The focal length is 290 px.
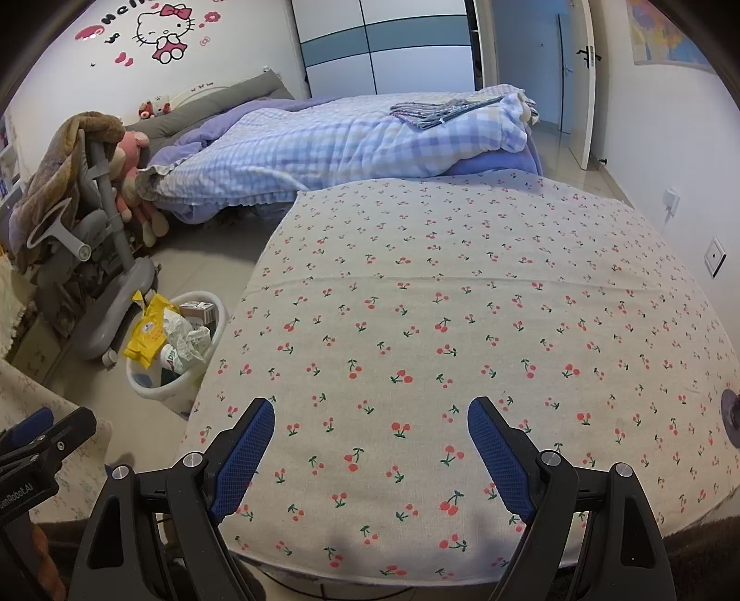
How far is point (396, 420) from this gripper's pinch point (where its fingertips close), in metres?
0.086

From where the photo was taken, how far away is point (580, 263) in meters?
0.295

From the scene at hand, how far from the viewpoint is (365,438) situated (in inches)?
7.84

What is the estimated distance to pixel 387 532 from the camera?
0.150 m

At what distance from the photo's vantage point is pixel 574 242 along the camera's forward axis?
0.324m

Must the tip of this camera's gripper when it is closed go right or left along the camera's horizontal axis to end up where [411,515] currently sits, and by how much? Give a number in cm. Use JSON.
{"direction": "right", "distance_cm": 2.5}

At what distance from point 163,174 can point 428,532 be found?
1.558 metres

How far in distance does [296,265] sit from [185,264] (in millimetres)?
1065

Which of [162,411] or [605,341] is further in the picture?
[162,411]

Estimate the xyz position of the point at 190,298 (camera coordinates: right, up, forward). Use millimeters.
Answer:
(-289, 43, 388)

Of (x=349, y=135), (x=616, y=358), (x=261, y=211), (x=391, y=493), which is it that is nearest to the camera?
(x=391, y=493)

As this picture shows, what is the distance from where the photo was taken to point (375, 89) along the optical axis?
187.4 centimetres

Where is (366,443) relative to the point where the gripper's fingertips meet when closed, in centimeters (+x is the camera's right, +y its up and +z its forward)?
(-0.5, -5.0, 6.8)

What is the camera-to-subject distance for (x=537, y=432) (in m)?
0.178

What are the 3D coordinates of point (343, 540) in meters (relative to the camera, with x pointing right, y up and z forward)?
(-0.019, -0.142, 0.150)

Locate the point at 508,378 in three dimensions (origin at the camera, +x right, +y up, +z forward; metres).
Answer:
(0.112, -0.043, 0.214)

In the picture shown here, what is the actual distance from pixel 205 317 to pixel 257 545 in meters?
0.297

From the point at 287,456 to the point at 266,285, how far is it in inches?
9.20

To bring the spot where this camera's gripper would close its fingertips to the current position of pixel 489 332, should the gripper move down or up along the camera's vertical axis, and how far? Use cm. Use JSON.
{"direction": "up", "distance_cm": 3.0}

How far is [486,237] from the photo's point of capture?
0.344 m

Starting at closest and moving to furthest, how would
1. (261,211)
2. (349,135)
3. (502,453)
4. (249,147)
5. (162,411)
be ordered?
(502,453) → (349,135) → (162,411) → (249,147) → (261,211)

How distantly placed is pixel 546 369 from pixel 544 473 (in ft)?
0.589

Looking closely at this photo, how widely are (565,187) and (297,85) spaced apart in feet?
9.069

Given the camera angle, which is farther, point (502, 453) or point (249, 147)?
point (249, 147)

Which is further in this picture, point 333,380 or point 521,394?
point 333,380

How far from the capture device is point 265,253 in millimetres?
416

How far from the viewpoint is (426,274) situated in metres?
0.310
